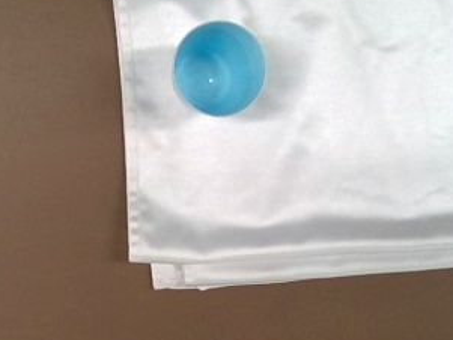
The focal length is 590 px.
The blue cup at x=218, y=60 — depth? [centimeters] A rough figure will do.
45 centimeters
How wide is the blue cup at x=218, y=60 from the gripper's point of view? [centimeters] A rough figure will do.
7 centimeters
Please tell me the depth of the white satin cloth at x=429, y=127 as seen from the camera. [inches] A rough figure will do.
22 inches
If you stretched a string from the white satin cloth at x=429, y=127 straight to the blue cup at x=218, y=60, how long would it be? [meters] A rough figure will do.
0.24 meters
